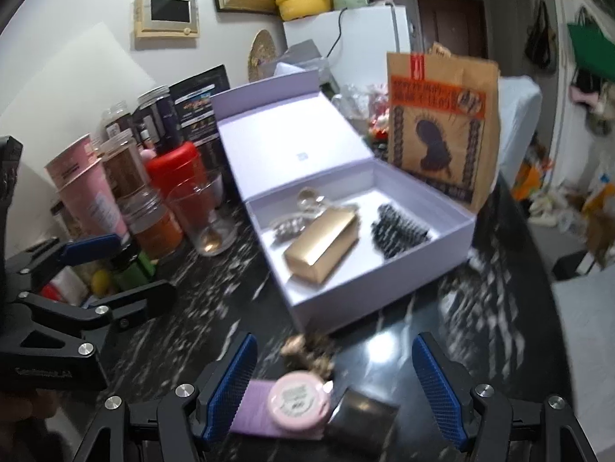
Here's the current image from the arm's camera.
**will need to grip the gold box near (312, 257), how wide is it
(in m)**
0.055 m

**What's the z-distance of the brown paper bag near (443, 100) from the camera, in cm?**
28.2 cm

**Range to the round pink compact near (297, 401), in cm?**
17.8 cm

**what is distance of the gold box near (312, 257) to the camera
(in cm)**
28.7 cm

